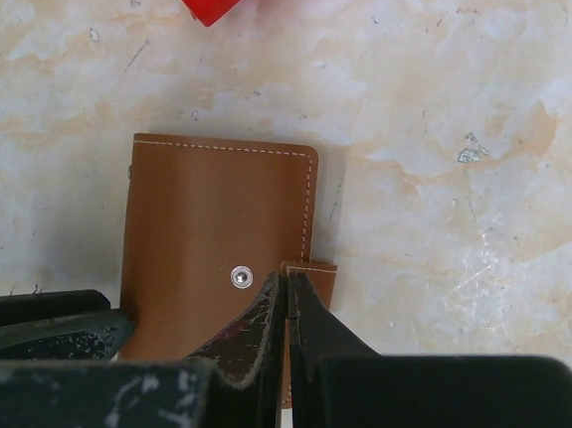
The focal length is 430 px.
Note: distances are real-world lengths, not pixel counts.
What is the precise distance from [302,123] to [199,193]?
0.167 feet

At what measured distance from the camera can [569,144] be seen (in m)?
0.161

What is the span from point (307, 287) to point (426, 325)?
76mm

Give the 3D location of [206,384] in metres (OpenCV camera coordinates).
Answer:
(-0.006, 0.014, 0.034)

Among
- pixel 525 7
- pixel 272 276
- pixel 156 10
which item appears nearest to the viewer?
pixel 272 276

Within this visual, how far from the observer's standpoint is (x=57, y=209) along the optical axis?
199 mm

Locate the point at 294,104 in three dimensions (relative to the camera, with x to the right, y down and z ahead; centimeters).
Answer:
(0.4, -4.5, 17.8)

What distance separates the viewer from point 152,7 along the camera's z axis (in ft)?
0.611

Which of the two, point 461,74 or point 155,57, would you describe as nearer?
point 461,74

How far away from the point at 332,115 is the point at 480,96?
5.8cm

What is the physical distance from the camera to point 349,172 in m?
0.176

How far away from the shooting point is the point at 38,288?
0.203 meters

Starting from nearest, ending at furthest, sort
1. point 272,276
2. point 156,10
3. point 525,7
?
point 272,276, point 525,7, point 156,10

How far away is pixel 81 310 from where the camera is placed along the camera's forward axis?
176mm

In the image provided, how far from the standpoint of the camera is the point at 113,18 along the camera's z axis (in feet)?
0.621

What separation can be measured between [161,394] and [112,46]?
19.2 centimetres

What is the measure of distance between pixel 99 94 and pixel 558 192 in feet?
0.641

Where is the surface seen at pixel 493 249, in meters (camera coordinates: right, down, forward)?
(0.083, 0.014, 0.168)

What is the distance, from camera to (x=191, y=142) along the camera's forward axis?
0.171 metres

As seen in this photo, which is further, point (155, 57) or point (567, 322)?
point (155, 57)

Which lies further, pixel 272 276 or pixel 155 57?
pixel 155 57

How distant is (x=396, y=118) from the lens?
0.172m

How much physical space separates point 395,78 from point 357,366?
15.8 cm
